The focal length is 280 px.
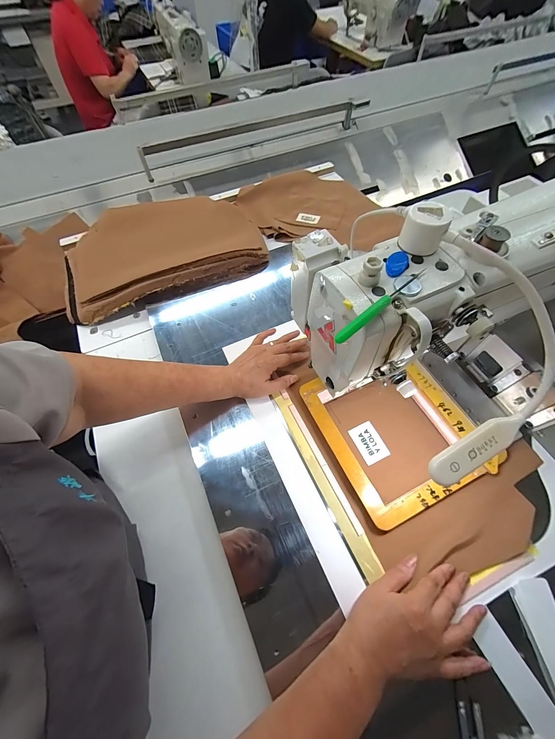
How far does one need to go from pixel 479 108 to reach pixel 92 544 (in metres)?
1.87

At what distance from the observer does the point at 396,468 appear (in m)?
0.42

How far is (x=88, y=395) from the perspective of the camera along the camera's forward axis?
0.33 m

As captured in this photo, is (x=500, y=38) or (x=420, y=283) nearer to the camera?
(x=420, y=283)

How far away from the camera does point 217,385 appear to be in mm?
444

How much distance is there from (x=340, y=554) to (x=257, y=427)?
0.21 m

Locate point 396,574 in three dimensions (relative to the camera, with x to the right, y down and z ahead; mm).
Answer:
(147, 254, 352)

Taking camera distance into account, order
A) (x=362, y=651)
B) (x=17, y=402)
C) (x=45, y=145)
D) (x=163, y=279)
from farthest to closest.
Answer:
(x=45, y=145), (x=163, y=279), (x=362, y=651), (x=17, y=402)

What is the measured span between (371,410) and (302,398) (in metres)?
0.12

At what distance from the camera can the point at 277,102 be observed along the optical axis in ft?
4.06

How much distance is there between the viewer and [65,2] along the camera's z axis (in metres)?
1.27

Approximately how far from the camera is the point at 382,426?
45.8 cm

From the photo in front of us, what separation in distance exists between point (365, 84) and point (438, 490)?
1776mm

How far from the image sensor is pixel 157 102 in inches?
47.75

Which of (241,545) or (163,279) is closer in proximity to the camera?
(163,279)

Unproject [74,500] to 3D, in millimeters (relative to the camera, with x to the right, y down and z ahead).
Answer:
(-168, 109, 235)

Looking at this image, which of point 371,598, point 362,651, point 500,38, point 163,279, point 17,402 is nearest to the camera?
point 17,402

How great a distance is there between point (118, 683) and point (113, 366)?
11.20 inches

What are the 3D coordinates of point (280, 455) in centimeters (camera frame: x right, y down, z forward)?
(0.4, 13.7, 44.8)

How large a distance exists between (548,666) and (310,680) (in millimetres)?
275

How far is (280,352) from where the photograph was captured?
49.7 cm

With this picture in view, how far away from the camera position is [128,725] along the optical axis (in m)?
0.19

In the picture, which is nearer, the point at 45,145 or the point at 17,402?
the point at 17,402
